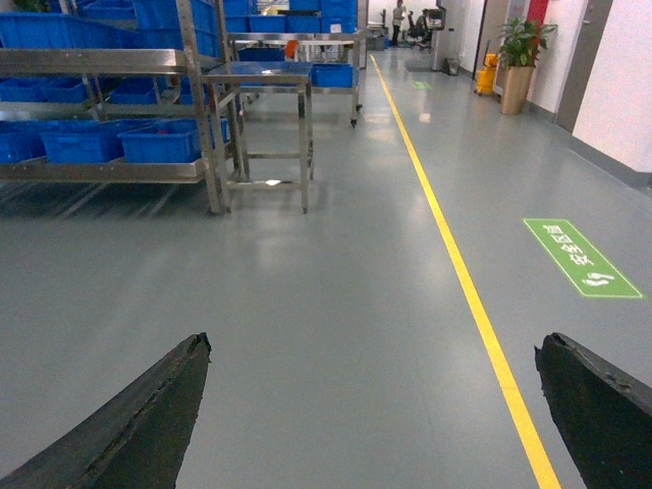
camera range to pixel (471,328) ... 162 cm
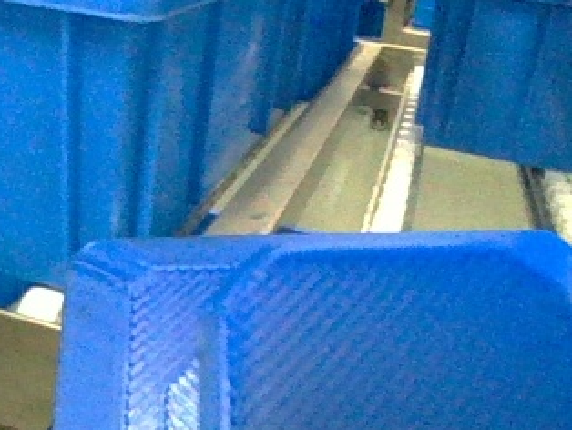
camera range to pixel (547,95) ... 74 cm
